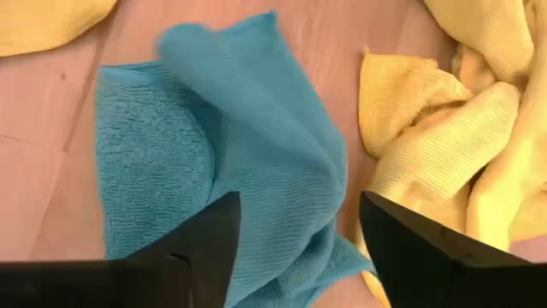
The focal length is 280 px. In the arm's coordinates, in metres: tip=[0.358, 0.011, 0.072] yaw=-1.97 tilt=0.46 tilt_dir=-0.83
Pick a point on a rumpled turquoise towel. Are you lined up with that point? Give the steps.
Rumpled turquoise towel: at (248, 162)
Going straight down, the gripper lands at: (283, 195)
Error right in the image ≈ -0.017 m
Error up in the image ≈ 0.017 m
Image right, in the arm's axes = (cos(yaw), sin(yaw)) = (cos(-1.97), sin(-1.97)) = (-0.389, -0.921)
Image up, in the arm's axes = (-sin(yaw), cos(yaw)) = (0.921, -0.389)
Move = error right × image right + error up × image up = -0.017 × (-0.389, -0.921) + 0.017 × (0.921, -0.389) = (0.022, 0.009) m
New position = tip + move = (0.358, 0.011) + (0.022, 0.009) = (0.380, 0.020) m
Length of the move = √(0.022² + 0.009²) = 0.024 m
Lined up (within 0.02 m)? 0.024 ≥ 0.02, so no
